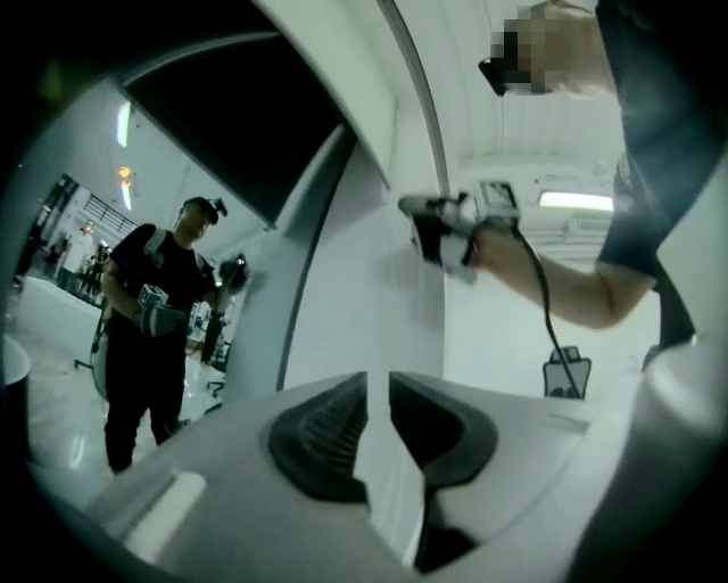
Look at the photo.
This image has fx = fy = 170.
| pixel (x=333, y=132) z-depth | 93 cm |
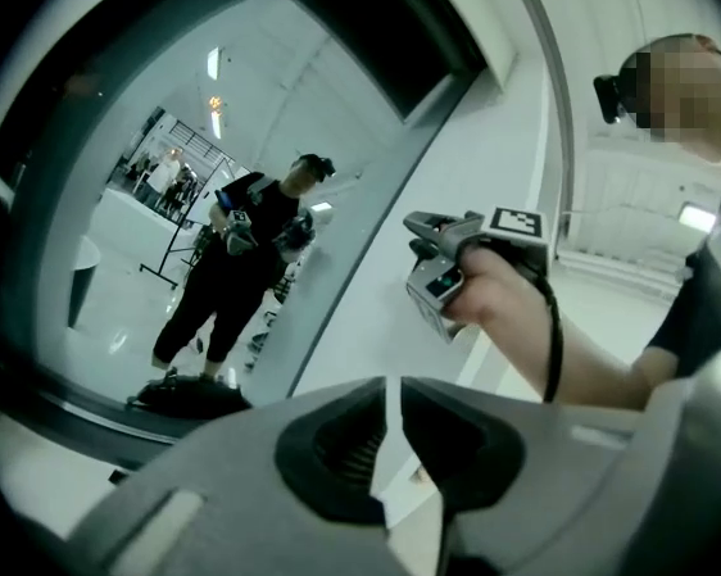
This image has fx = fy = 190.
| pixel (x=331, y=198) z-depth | 398 cm |
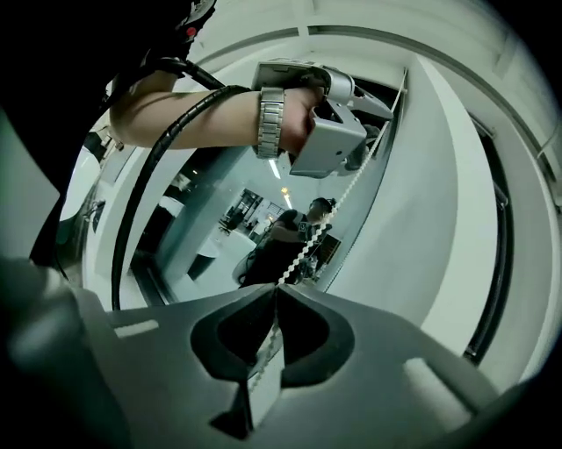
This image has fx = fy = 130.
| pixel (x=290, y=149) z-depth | 13 cm |
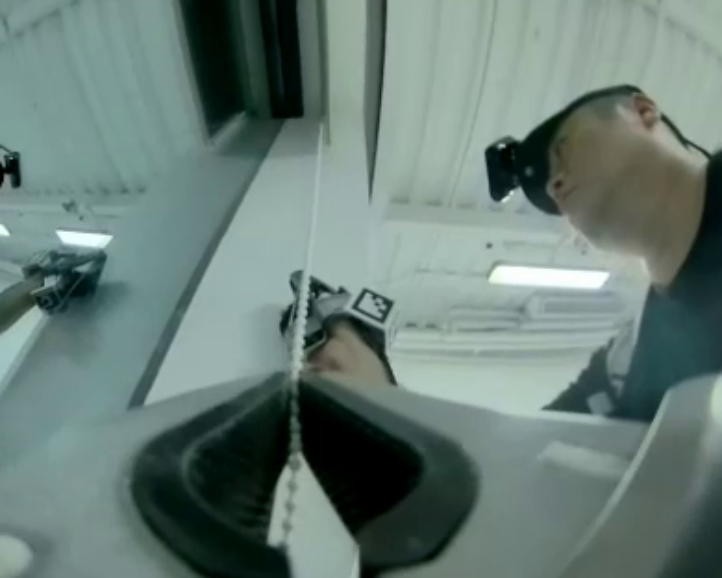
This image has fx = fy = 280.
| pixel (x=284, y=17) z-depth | 74 cm |
